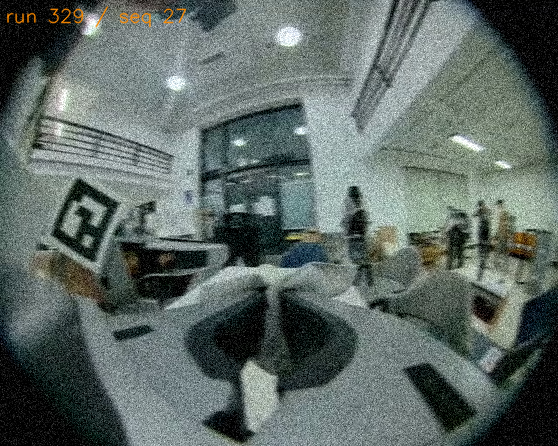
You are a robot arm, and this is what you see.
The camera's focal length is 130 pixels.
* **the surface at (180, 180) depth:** 3.60 metres
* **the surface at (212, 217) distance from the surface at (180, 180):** 1.88 metres
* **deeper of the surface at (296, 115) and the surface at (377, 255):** the surface at (296, 115)
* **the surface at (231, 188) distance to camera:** 3.68 metres
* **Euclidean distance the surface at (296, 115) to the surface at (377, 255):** 4.20 metres
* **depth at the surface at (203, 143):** 3.66 metres
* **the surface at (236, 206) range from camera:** 3.69 metres
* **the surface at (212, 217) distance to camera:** 3.41 metres
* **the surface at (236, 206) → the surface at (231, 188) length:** 0.58 metres
